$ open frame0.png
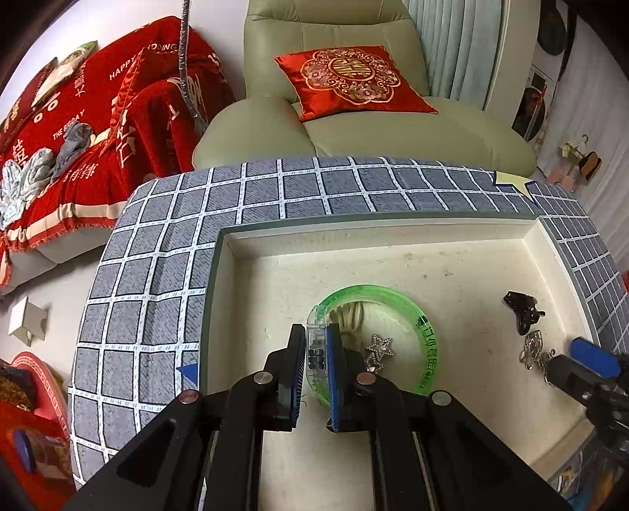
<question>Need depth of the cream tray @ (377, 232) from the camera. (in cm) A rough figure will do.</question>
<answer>about 17 centimeters</answer>
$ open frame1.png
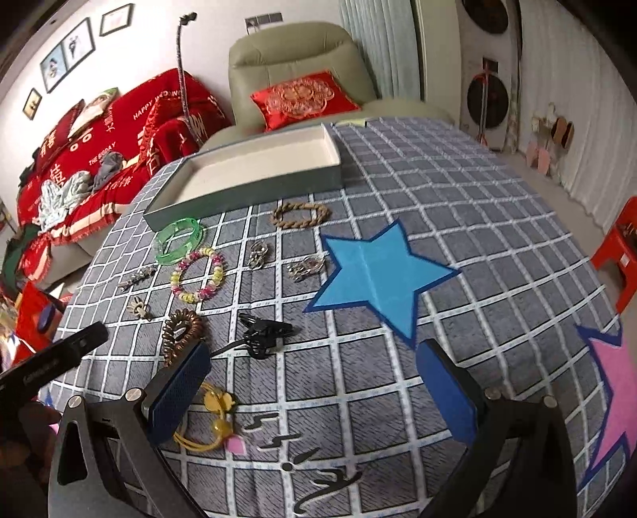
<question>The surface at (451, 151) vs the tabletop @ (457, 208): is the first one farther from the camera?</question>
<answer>yes</answer>
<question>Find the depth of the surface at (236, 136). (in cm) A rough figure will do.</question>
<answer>about 81 centimeters</answer>
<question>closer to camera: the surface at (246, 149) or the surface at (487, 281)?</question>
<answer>the surface at (487, 281)</answer>
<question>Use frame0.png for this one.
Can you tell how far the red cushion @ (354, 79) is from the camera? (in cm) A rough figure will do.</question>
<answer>about 54 centimeters</answer>
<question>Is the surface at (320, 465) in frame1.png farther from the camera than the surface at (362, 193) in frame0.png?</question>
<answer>no</answer>
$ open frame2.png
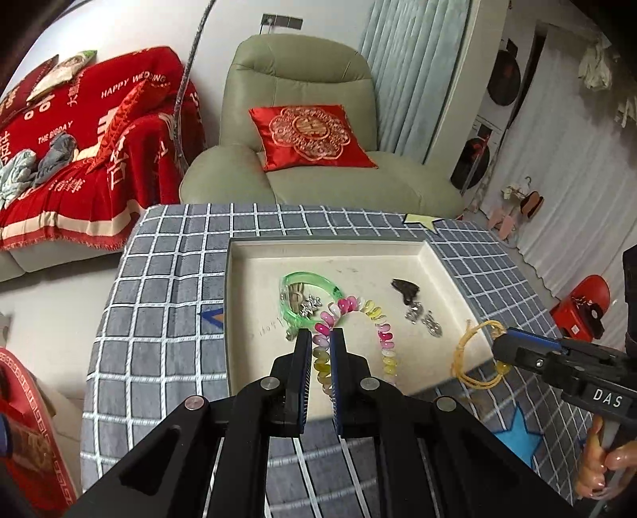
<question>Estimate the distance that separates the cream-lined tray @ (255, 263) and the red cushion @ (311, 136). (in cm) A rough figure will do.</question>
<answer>about 69 centimeters</answer>
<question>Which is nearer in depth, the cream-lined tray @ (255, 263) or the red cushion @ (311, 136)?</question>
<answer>the cream-lined tray</answer>
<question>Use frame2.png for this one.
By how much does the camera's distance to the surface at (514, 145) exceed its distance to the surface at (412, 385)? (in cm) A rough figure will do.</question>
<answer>about 132 centimeters</answer>
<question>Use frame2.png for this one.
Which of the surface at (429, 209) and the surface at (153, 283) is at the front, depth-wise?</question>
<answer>the surface at (153, 283)</answer>
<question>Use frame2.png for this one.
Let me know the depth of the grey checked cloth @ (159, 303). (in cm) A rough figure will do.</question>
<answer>about 23 centimeters</answer>
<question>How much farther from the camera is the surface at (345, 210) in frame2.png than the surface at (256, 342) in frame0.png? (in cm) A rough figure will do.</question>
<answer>30 centimeters</answer>
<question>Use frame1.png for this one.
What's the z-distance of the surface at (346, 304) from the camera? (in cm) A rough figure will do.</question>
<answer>about 19 centimeters</answer>
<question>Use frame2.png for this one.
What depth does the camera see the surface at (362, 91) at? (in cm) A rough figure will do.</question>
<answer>about 101 centimeters</answer>
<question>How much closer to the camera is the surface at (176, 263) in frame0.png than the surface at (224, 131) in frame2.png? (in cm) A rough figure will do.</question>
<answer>73 centimeters</answer>
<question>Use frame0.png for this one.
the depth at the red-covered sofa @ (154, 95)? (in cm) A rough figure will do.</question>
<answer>about 40 centimeters</answer>
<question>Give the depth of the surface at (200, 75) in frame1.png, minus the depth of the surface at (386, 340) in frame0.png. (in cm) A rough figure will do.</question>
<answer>104 centimeters</answer>
